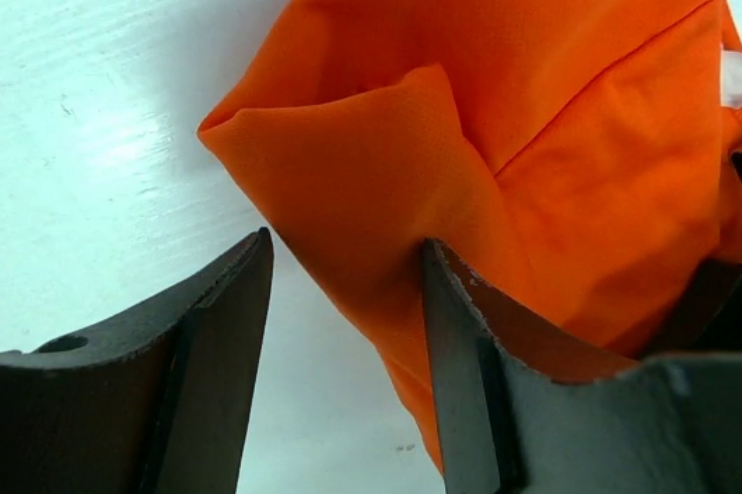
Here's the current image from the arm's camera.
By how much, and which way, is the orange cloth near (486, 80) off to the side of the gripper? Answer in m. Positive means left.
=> -0.04
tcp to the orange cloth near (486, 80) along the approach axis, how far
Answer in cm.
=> 5
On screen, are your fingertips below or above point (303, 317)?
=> above
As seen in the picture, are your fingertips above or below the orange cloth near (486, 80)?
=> below
